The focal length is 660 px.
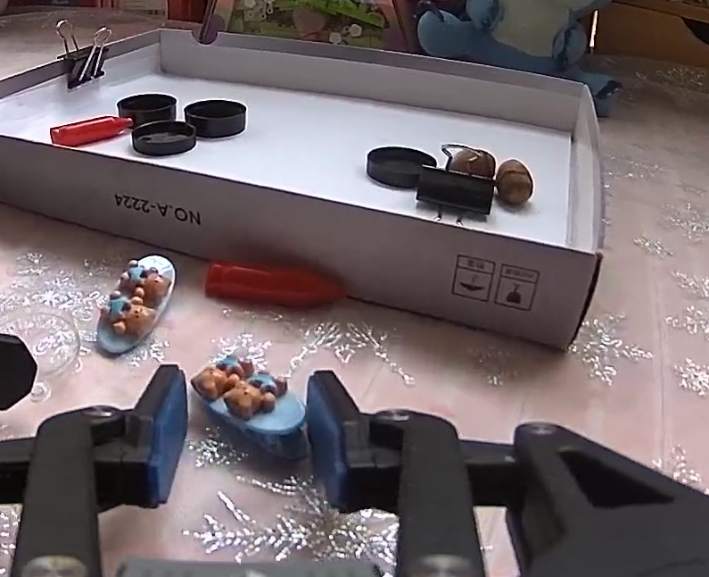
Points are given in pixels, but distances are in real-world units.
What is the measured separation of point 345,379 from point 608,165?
0.799 feet

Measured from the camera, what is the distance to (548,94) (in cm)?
38.5

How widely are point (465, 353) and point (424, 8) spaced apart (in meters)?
0.34

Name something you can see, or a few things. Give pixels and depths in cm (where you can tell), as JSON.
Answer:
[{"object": "red cap", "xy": [272, 285], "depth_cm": 21.7}, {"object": "clear dish", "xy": [45, 343]}, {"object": "white cardboard tray", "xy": [330, 243], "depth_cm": 21.7}, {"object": "blue bear clip", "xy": [136, 313], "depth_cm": 19.3}]

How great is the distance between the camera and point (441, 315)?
21.8cm

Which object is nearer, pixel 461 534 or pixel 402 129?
pixel 461 534

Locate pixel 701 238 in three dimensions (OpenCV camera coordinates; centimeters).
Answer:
(16.8, -2.0, 28.9)

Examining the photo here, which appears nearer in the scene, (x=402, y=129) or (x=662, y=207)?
(x=662, y=207)

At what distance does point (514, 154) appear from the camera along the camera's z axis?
352mm

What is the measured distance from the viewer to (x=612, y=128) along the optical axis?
426mm

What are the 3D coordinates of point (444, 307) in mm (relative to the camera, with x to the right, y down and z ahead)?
(29, 6, 216)

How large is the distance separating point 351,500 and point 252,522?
0.179 ft

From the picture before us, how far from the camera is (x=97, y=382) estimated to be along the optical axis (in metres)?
0.18

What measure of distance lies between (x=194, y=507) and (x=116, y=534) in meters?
0.02

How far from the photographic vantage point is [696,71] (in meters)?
0.50

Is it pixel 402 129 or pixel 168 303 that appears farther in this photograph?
pixel 402 129

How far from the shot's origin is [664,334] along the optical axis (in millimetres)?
222

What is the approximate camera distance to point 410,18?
1.628 ft
